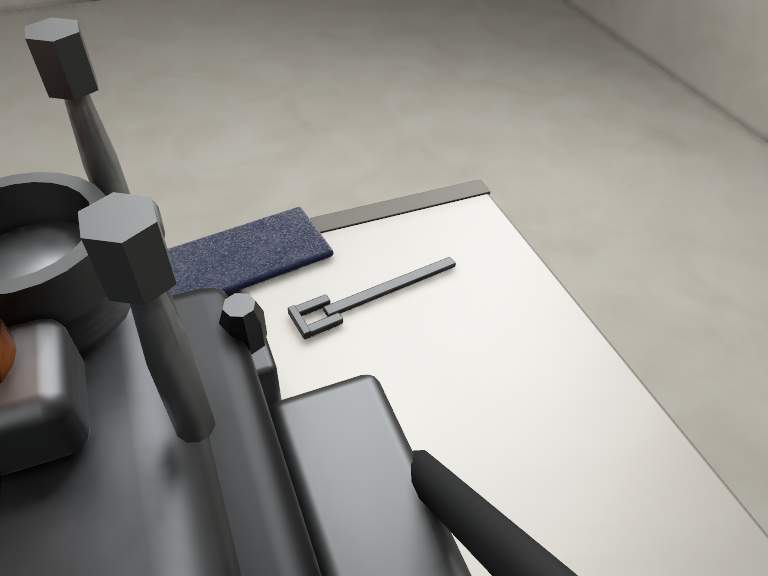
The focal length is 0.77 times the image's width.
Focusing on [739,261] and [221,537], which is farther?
[739,261]

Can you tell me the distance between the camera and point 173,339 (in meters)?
0.315

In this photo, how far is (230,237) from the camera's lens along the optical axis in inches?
46.21

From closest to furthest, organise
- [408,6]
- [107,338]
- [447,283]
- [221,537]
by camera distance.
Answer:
[221,537], [107,338], [447,283], [408,6]

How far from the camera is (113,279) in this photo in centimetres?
26.8

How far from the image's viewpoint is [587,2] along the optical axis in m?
4.024

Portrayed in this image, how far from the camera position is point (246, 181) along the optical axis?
268.9 centimetres

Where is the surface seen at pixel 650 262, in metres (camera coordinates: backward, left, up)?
(-2.438, -1.091, 0.104)

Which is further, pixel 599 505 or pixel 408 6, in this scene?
pixel 408 6

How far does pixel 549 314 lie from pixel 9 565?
3.041 ft

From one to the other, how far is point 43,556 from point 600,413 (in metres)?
0.825

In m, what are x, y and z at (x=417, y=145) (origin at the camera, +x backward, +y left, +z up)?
(-2.938, -0.165, 0.703)

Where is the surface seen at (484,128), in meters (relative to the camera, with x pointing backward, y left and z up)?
(-3.067, -0.517, 0.821)

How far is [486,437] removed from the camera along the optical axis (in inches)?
36.21

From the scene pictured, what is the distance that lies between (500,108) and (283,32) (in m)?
1.490

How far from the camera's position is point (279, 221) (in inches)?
47.71

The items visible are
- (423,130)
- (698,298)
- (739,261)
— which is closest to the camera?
(698,298)

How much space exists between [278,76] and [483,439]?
290.5 cm

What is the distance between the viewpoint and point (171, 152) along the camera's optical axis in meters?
2.814

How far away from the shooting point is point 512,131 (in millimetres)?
3058

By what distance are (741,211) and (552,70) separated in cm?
139.9

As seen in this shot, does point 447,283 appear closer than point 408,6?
Yes

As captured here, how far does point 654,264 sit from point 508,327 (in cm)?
162.9
